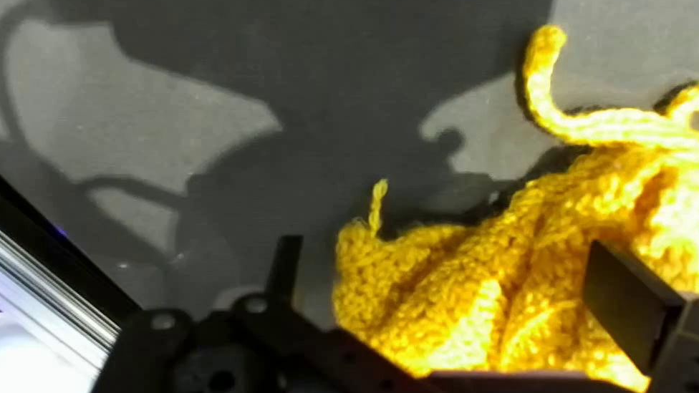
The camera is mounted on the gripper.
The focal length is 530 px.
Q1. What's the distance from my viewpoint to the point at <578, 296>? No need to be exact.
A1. 7 inches

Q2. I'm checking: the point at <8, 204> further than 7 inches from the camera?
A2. yep

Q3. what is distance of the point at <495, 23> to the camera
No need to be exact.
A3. 7 inches

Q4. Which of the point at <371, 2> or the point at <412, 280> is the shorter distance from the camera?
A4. the point at <371, 2>

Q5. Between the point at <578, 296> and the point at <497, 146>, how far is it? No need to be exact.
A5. 3 inches

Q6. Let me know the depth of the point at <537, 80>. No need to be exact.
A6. 8 inches

